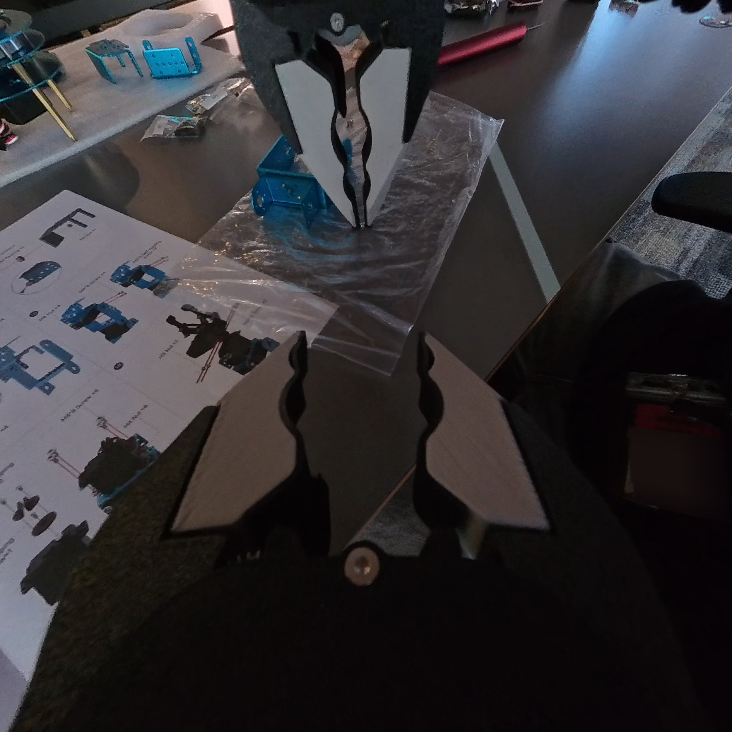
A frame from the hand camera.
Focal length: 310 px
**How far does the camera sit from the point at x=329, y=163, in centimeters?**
18.5 centimeters

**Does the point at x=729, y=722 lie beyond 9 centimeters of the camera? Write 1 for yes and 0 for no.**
1

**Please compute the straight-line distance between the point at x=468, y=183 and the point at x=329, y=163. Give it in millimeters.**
130 millimeters

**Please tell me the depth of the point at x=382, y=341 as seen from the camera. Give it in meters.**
0.187 meters

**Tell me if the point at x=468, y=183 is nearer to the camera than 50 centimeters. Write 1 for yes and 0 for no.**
1

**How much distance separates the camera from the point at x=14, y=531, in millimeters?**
144 millimeters

